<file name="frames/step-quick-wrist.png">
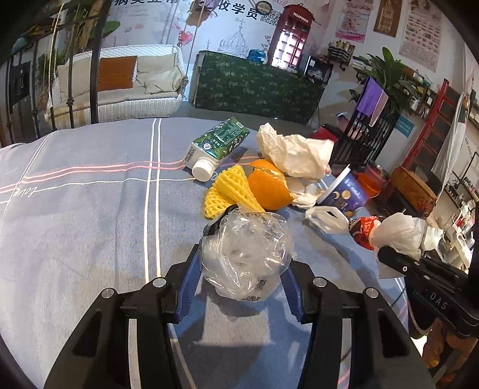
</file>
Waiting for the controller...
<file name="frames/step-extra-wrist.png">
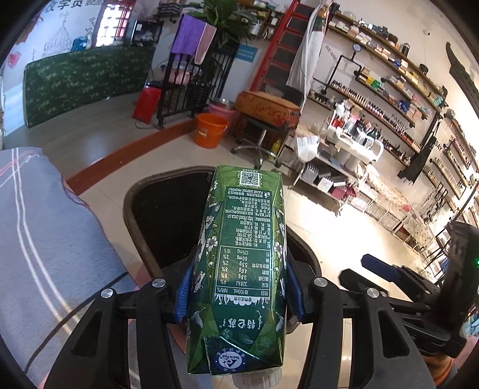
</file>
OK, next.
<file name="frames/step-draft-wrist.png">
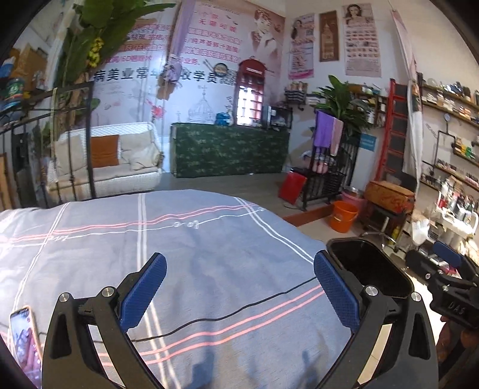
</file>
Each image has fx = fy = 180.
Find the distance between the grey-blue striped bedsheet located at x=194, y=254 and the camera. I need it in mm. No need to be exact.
338mm
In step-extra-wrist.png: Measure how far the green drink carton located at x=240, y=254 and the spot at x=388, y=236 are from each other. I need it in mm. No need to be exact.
2303mm
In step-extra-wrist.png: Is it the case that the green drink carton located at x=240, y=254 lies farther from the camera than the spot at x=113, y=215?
no
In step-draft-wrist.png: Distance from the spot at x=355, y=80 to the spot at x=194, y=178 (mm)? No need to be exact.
2627mm
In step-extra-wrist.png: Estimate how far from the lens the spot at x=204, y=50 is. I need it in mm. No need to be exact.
1126mm
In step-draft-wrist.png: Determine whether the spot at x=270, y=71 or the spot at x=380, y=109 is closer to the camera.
the spot at x=380, y=109
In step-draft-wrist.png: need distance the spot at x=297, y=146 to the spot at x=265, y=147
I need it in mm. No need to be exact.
561mm
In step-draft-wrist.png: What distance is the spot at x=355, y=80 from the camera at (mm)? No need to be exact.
1697mm
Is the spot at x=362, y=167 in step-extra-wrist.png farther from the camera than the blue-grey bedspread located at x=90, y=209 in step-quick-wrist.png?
yes
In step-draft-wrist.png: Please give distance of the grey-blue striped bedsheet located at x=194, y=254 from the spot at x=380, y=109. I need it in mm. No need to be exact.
2424mm
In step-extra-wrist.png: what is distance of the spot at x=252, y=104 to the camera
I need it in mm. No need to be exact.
1331mm
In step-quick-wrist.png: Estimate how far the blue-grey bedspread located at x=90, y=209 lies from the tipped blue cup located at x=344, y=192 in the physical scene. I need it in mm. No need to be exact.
343mm
